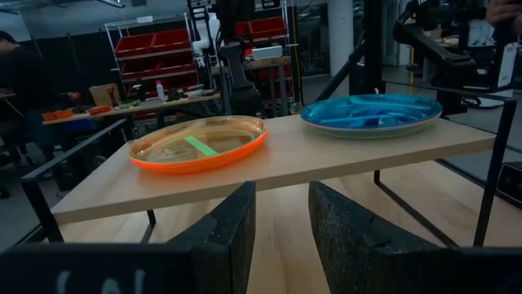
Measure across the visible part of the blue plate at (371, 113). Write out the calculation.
Actual size ≈ 14.3 cm
Edges: (302, 119), (441, 113)
Apparent size = sqrt((441 - 302)^2 + (119 - 113)^2) = 139 px
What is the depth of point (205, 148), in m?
0.30
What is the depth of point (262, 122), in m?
0.32
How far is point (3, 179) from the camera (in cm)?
343.7
